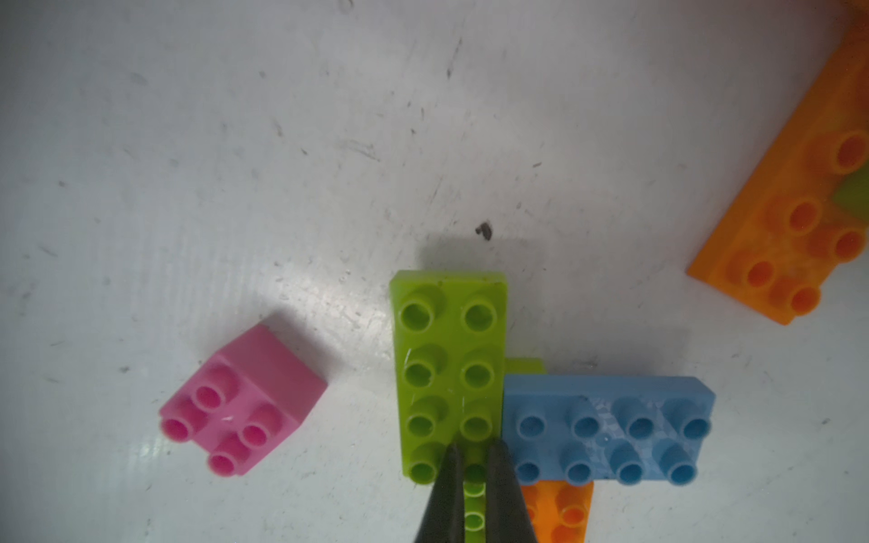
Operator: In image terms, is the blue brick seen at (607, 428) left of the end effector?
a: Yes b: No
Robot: b
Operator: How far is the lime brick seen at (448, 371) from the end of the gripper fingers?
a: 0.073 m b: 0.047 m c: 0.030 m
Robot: c
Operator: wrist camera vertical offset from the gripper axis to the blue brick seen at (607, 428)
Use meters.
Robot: up by 0.011 m
